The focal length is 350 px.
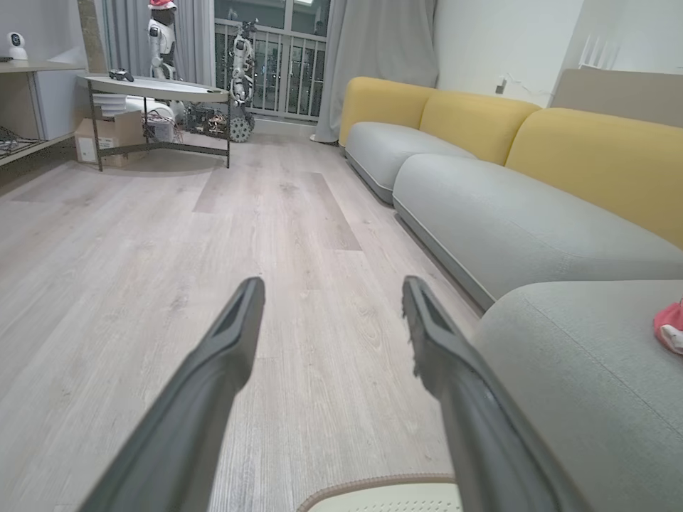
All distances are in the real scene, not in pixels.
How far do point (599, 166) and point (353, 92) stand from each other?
1.946m

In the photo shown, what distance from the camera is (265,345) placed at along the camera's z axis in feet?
2.904

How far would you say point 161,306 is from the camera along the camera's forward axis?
0.958 meters

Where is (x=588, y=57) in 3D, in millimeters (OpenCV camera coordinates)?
(1389, -1118, 1867)

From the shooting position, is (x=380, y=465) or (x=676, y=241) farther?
(x=676, y=241)

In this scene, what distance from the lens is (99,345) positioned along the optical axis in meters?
0.807

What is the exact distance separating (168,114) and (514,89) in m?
2.540

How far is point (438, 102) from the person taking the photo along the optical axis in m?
2.579

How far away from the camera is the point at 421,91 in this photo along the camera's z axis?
8.970 feet

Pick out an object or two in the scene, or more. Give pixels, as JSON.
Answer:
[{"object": "basket", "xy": [388, 498]}]

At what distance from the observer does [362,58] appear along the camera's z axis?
3.189 meters

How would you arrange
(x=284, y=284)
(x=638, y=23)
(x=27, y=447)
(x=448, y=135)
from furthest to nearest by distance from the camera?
1. (x=448, y=135)
2. (x=638, y=23)
3. (x=284, y=284)
4. (x=27, y=447)

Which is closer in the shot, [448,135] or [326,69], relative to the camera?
[448,135]

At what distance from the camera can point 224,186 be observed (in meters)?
1.884

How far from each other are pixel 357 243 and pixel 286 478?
100.2 cm

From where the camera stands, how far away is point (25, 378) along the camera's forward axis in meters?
0.697

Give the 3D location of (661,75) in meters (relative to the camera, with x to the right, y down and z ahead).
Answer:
(1.336, -0.753, 1.359)

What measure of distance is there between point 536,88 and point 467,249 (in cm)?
151.8
